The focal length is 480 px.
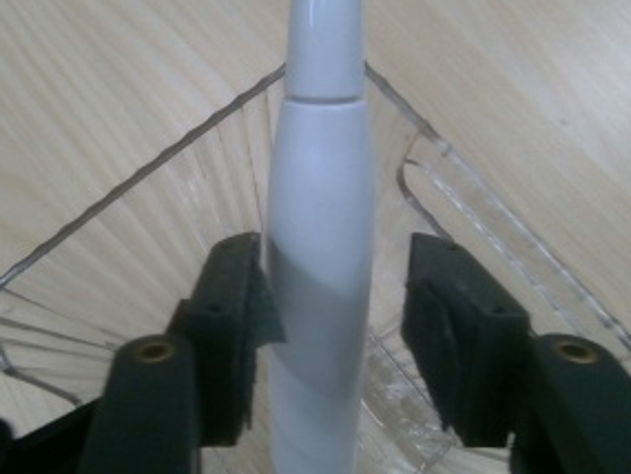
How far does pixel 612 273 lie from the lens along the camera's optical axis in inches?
8.37

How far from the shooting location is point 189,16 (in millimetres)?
240

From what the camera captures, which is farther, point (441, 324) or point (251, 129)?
point (251, 129)

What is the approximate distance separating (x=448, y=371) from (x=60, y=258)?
176 millimetres

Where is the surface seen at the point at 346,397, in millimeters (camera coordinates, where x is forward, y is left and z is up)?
(96, -6, -32)

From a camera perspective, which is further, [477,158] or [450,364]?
[477,158]

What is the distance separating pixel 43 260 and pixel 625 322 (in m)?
0.245

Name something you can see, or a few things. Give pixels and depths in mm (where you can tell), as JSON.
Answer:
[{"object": "smooth white toothbrush", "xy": [322, 262], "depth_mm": 82}, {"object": "clear box", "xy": [76, 295]}]

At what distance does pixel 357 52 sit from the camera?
75 millimetres

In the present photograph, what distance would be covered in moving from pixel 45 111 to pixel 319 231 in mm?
196

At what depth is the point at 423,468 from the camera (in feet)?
0.600

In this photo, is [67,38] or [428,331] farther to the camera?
[67,38]

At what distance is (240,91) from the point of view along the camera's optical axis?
0.228 metres

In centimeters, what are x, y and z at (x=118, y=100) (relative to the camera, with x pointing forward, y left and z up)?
(22.2, 9.3, 6.4)

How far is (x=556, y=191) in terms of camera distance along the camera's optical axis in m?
0.223

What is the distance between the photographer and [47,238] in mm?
200

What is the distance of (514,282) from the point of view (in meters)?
0.209

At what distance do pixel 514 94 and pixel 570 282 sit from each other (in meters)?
0.093
